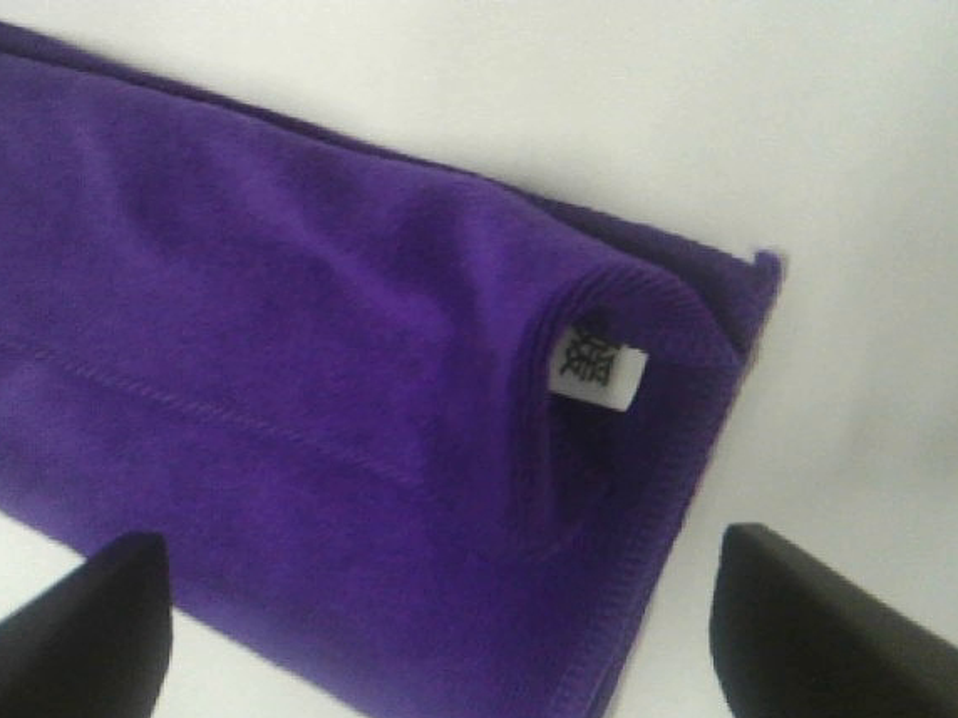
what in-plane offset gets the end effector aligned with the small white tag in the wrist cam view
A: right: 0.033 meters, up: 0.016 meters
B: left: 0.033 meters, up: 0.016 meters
A: right: 0.033 meters, up: 0.016 meters
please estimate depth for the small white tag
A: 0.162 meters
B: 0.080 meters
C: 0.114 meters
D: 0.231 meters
A: 0.162 meters
